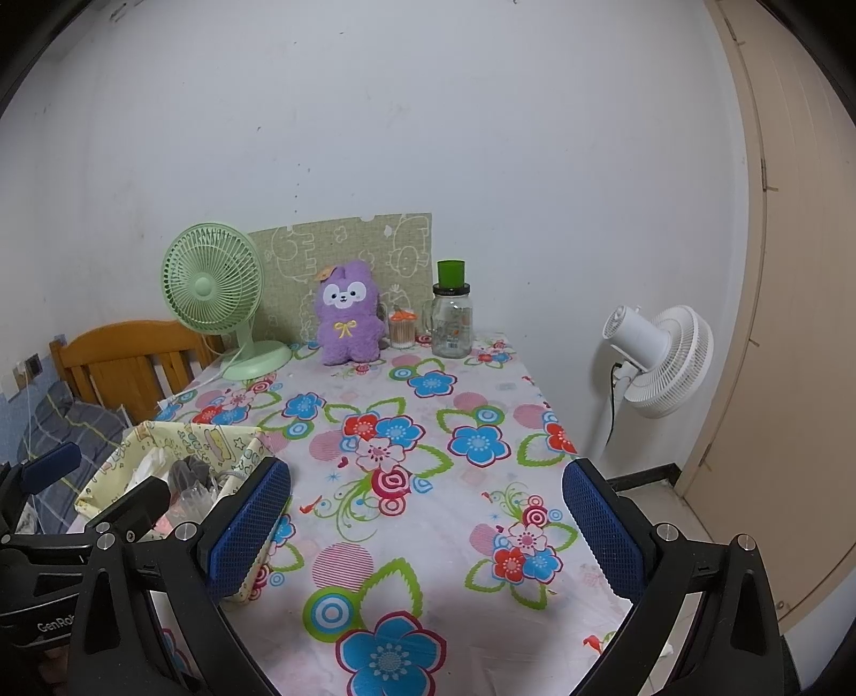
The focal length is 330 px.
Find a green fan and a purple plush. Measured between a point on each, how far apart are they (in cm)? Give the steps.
Green fan: at (212, 276), depth ≈ 47.0 cm
Purple plush: at (346, 300), depth ≈ 63.5 cm
Offset in the image plane ≈ 21.3 cm
Depth offset = 63.5 − 47.0 = 16.5 cm
Distance = √(offset in the image plane² + depth offset²) = √(21.3² + 16.5²) = 26.9 cm
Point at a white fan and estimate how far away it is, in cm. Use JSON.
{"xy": [667, 351], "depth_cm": 59.8}
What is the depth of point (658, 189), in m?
0.616
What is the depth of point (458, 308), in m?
0.611
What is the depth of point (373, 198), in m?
0.639
